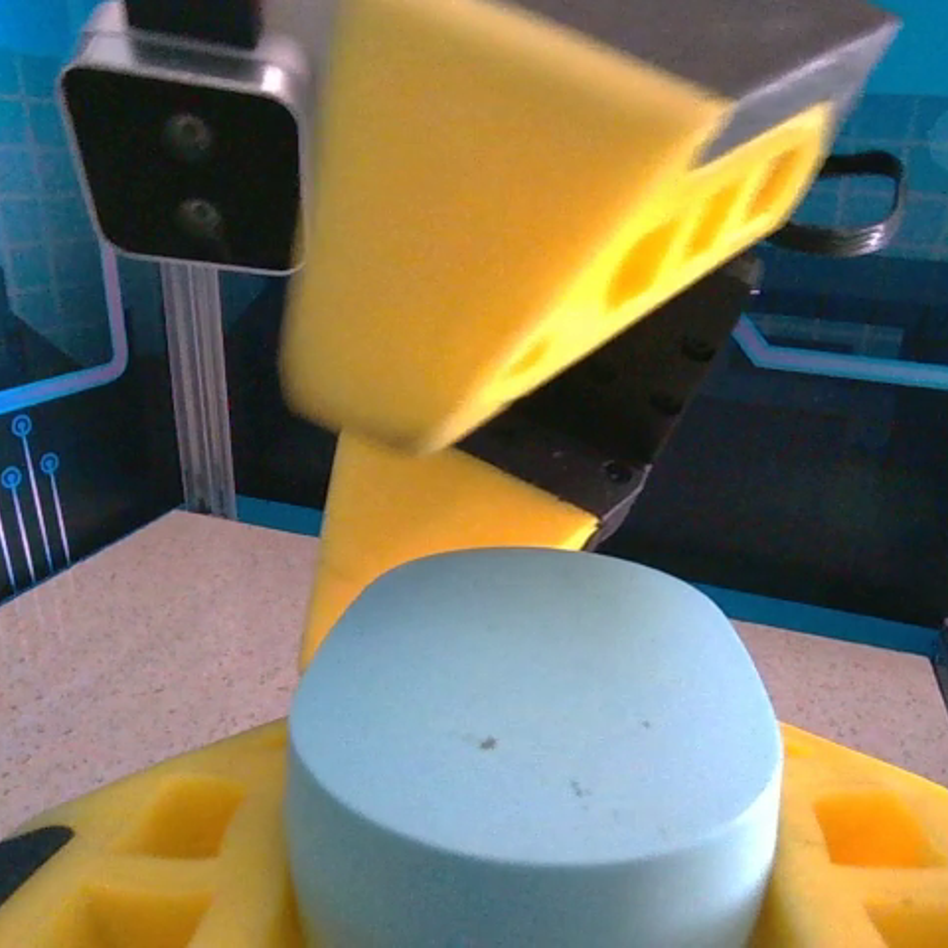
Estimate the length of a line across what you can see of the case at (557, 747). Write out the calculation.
Physical size ~ 3.4 cm
Opposite edges: (291, 747), (781, 747)
Apparent size = 781 - 291 = 490 px
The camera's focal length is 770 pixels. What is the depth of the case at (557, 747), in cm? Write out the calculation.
Depth = focal length * physical size / apparent size = 770 * 3.4 / 490 = 5.3 cm
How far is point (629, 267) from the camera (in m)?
0.071
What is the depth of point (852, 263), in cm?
58.4
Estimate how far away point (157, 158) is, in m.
0.142
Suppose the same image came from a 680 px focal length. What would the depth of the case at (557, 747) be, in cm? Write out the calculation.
Depth = focal length * physical size / apparent size = 680 * 3.4 / 490 = 4.7 cm
